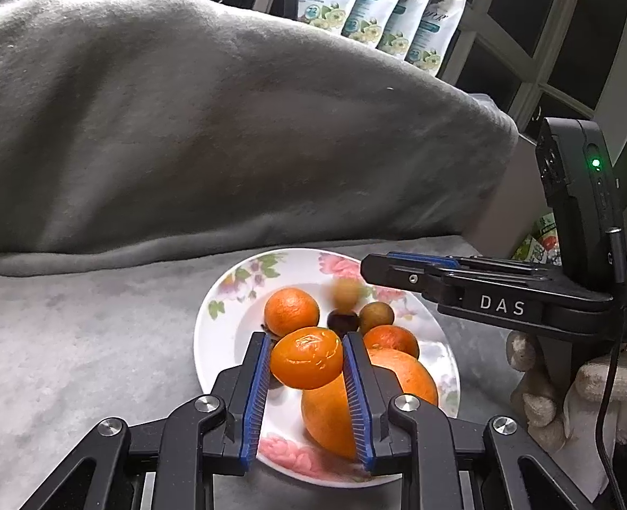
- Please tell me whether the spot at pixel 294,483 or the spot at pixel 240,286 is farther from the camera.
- The spot at pixel 240,286
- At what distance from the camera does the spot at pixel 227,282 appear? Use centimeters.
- 20.7 centimeters
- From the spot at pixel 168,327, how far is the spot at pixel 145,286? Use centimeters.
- 4.1 centimeters
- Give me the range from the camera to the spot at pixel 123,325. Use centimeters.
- 18.5 centimeters
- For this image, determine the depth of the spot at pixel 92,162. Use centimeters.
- 17.6 centimeters
